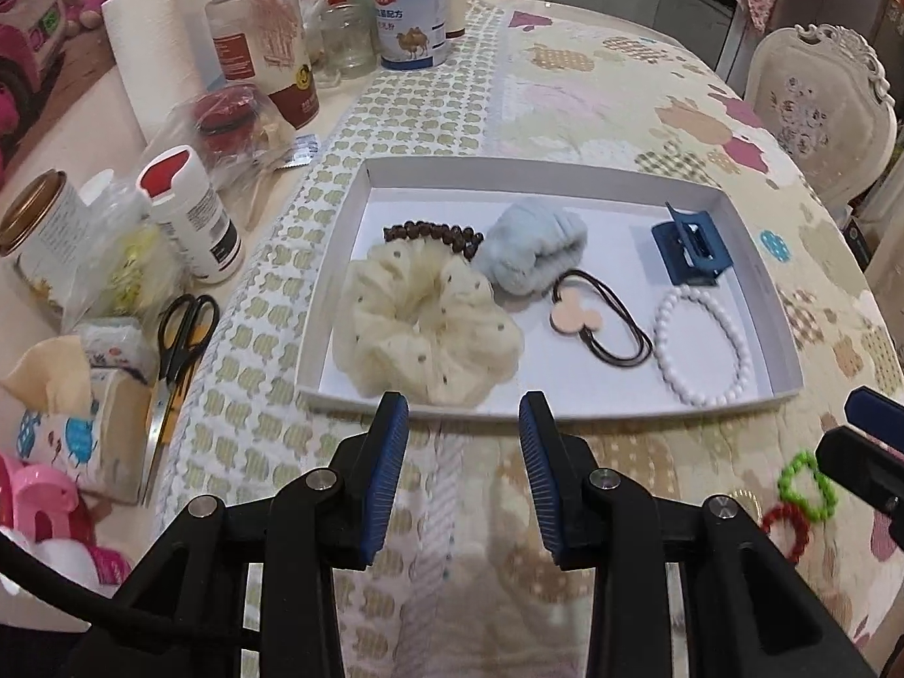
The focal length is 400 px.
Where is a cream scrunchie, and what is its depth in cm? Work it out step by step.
Pixel: (419, 325)
Edge pixels: (338, 309), (522, 334)
Apparent size = sqrt((522 - 338)^2 + (334 - 309)^2) = 186 px
Actual size: about 11.6 cm
Distance = focal length * actual size / apparent size = 400 * 11.6 / 186 = 24.9 cm
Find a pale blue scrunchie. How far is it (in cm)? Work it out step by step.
Pixel: (536, 240)
Edge pixels: (498, 218), (562, 273)
Apparent size = sqrt((562 - 498)^2 + (273 - 218)^2) = 84 px
Actual size: about 5.7 cm
Distance = focal length * actual size / apparent size = 400 * 5.7 / 84 = 27.1 cm
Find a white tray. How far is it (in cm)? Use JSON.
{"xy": [394, 190], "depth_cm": 33.9}
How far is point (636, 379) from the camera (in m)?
0.243
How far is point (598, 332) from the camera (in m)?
0.263
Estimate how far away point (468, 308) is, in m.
0.238
